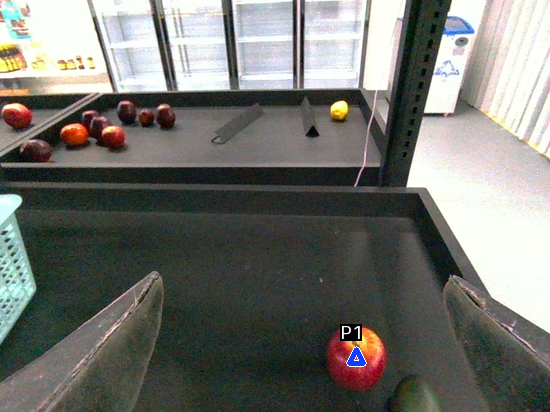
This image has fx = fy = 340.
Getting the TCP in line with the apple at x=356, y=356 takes 0.096 m right and 0.316 m down.
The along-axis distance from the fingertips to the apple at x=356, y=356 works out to 0.212 m.
